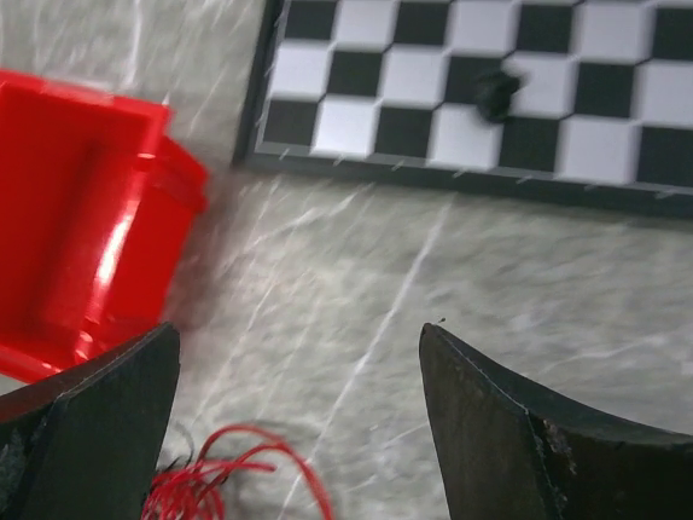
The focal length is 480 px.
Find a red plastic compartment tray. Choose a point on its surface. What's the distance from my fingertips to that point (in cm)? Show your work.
Where the fingertips would meet: pixel (298, 334), depth ≈ 14.9 cm
Red plastic compartment tray: pixel (63, 202), depth ≈ 33.5 cm
Ahead = object depth − fingertip depth = 33.5 − 14.9 = 18.6 cm
Right of the fingertips ≈ -17.4 cm
Down from the fingertips ≈ -7.0 cm
Straight-line distance = √(ahead² + right² + down²) = √(18.6² + (-17.4)² + (-7.0)²) = 26.4 cm
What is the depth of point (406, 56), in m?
0.29
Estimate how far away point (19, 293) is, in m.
0.32
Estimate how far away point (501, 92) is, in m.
0.25
